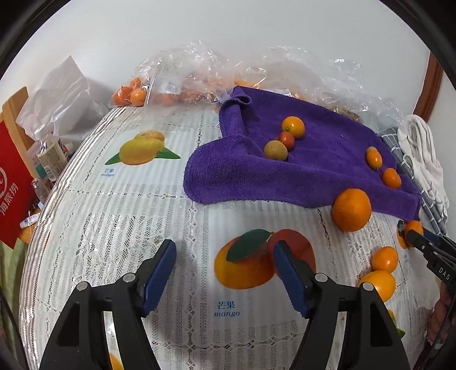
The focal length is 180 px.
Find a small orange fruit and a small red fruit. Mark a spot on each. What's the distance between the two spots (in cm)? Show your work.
Small orange fruit: at (293, 125), depth ~ 20.7 cm
Small red fruit: at (285, 138), depth ~ 19.2 cm
Offset in the image plane ~ 3.2 cm
Depth offset = 20.7 - 19.2 = 1.5 cm
Distance = sqrt(offset in the image plane**2 + depth offset**2) = sqrt(3.2**2 + 1.5**2) = 3.5 cm
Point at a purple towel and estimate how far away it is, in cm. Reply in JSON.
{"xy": [325, 163], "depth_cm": 20.1}
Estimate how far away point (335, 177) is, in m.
0.138
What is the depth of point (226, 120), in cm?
18.5
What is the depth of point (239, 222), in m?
0.141
